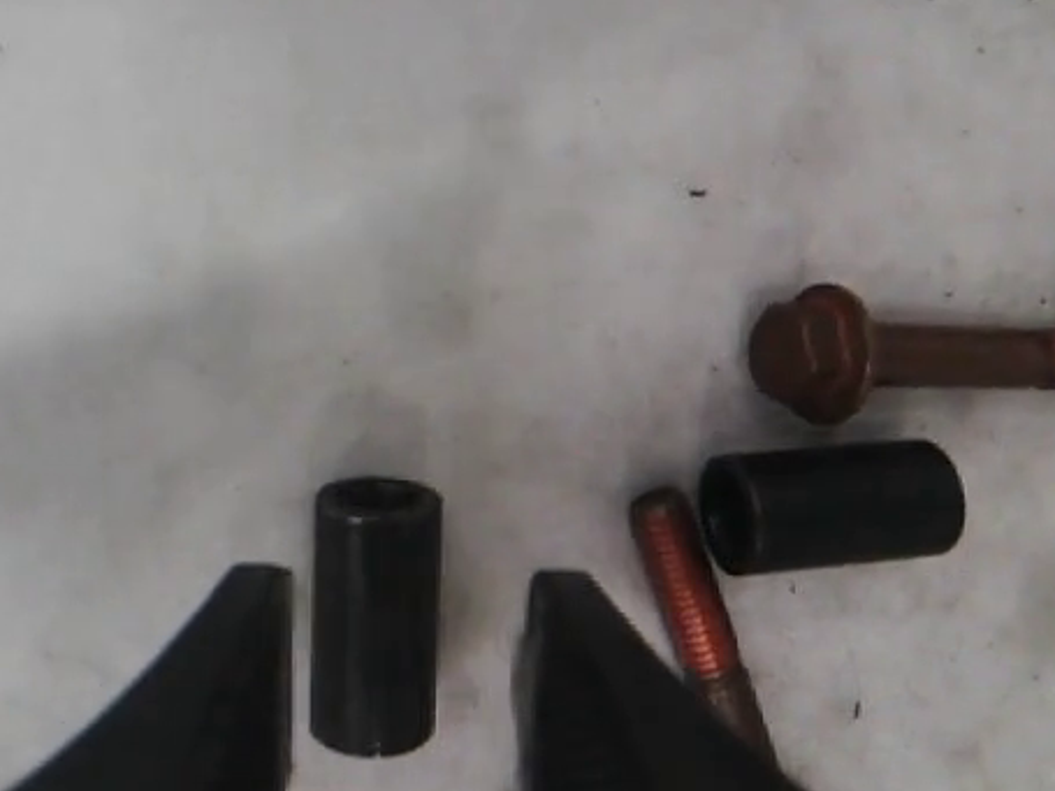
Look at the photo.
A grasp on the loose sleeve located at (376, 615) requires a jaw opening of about 2 centimetres.
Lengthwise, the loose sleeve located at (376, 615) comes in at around 4 centimetres.
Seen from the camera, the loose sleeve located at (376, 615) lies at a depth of 15 centimetres.
